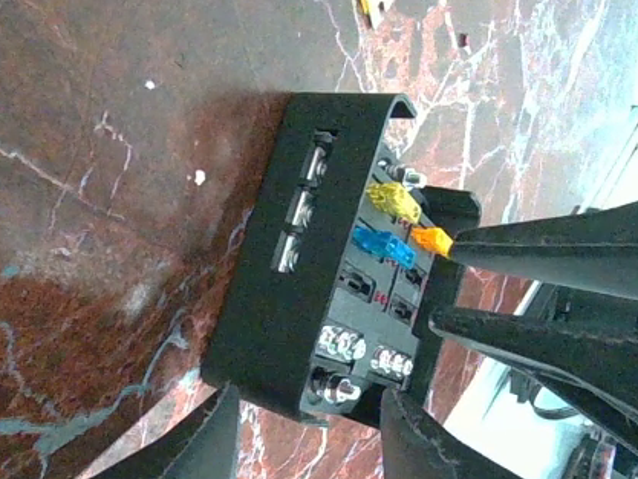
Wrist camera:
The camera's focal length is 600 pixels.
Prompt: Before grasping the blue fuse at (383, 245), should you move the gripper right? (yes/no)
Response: yes

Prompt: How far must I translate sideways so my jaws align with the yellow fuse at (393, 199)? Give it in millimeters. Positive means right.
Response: +28

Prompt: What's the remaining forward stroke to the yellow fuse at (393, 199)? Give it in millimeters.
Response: 47

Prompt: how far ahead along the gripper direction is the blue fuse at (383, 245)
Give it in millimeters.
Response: 40

